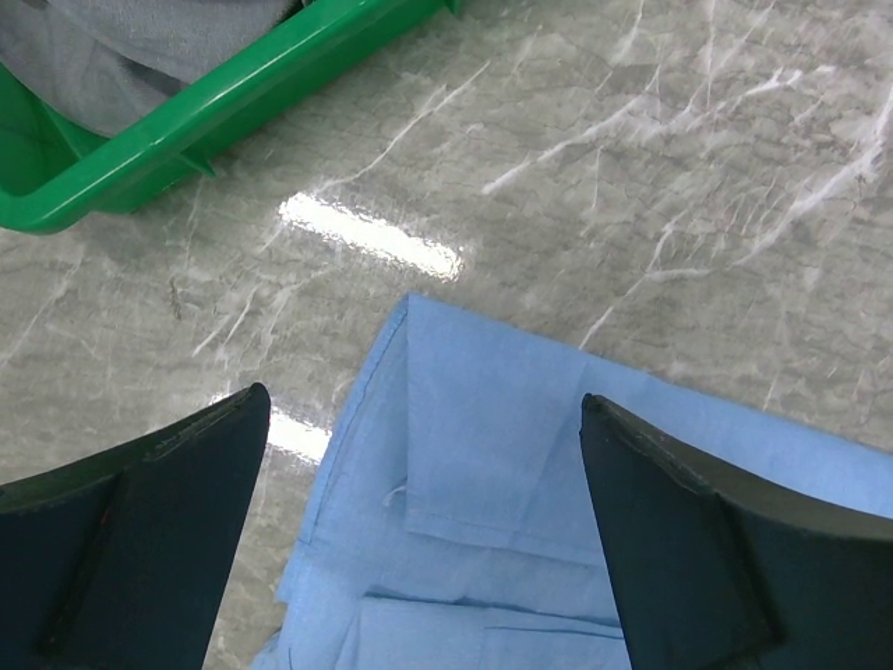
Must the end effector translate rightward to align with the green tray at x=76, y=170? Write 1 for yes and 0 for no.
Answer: 0
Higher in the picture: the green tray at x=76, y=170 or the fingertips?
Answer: the green tray at x=76, y=170
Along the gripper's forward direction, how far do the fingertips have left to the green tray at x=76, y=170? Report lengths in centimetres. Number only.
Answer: 7.4
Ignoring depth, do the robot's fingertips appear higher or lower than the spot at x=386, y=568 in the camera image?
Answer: higher
